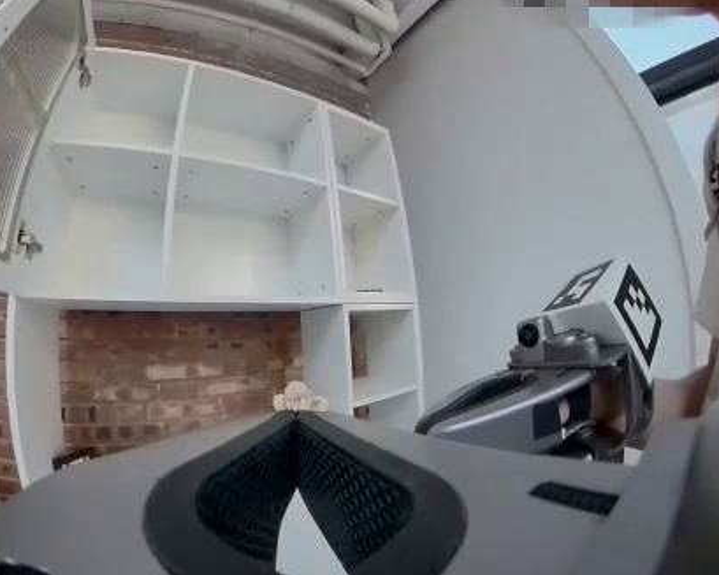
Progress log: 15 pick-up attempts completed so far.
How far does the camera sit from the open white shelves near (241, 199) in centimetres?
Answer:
68.1
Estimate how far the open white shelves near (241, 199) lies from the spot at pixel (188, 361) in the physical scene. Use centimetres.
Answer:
50.3
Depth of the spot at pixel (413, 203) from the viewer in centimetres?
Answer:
121.5
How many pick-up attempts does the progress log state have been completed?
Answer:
The log states that 15 pick-up attempts have been completed.
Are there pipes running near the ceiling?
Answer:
Yes, there are.
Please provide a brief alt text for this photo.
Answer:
A wrist-level view of a gripper facing a white storage unit in front of a brick wall.
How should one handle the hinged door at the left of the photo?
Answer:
Swing it gently on its hinges.
